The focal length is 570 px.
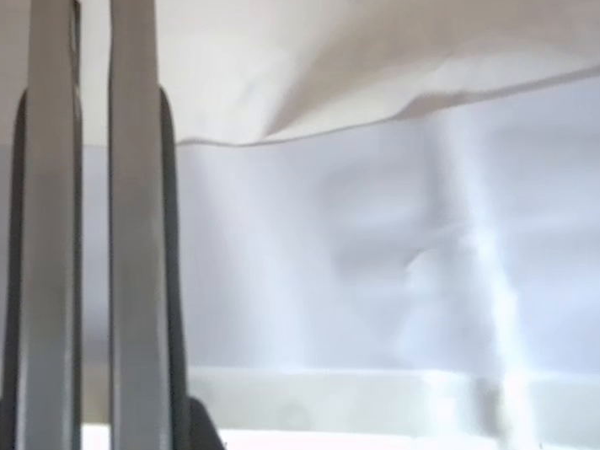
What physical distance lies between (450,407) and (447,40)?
12.0cm

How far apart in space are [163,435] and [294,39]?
152 millimetres

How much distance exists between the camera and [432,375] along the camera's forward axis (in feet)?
0.78

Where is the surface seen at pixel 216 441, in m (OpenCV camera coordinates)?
(-0.011, 0.024, 0.075)

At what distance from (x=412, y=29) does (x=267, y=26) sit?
4.6cm

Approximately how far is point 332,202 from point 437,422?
83 mm

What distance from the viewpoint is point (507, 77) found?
211 millimetres

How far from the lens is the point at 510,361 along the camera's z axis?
0.24 meters

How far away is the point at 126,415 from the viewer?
68 mm

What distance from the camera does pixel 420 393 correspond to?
24.0 centimetres

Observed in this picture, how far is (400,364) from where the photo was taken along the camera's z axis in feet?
0.77

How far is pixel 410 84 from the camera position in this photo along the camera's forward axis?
0.21 m

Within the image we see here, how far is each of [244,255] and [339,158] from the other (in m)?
0.05

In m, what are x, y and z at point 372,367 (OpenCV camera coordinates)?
(0.021, 0.045, 0.235)

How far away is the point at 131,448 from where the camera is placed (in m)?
0.07

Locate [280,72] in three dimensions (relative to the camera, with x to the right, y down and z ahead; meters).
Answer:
(-0.007, -0.049, 0.199)

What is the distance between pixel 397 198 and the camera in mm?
218
